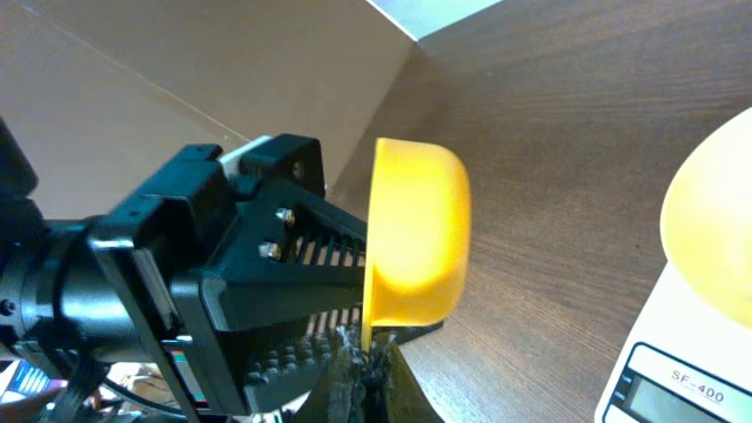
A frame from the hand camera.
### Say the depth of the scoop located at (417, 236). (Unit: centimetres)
Looking through the camera, the scoop located at (417, 236) is about 9.6 centimetres away.

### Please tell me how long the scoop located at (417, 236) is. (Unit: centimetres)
In the real world, the longest dimension of the scoop located at (417, 236) is about 5.0 centimetres.

